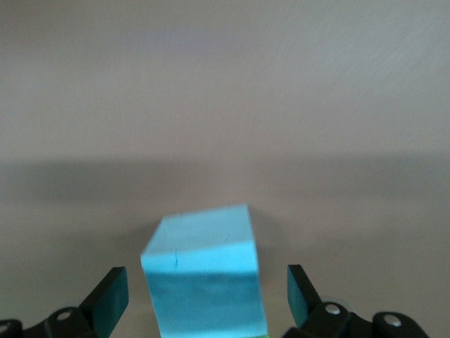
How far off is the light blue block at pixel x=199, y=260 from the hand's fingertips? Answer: roughly 0.031 m
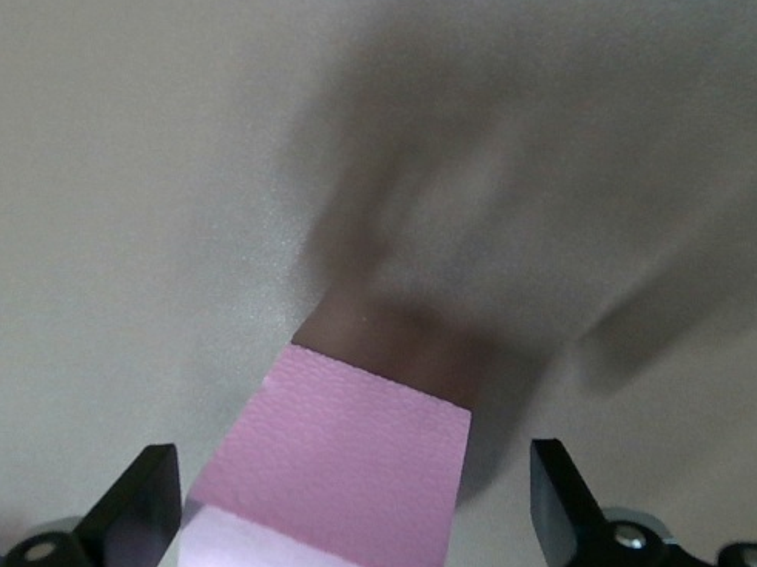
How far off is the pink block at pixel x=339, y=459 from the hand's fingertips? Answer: roughly 0.017 m
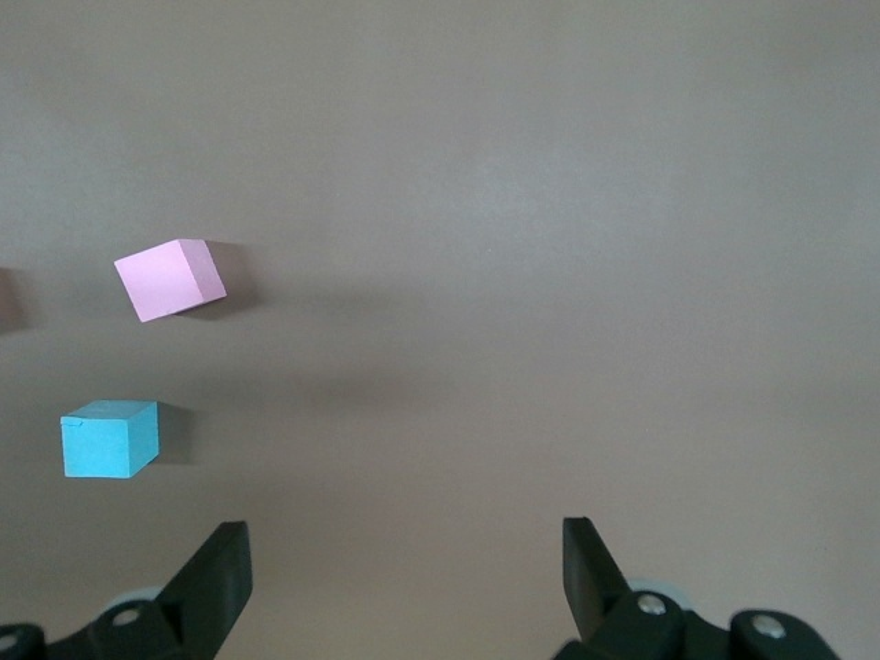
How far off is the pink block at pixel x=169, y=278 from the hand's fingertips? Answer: roughly 0.400 m
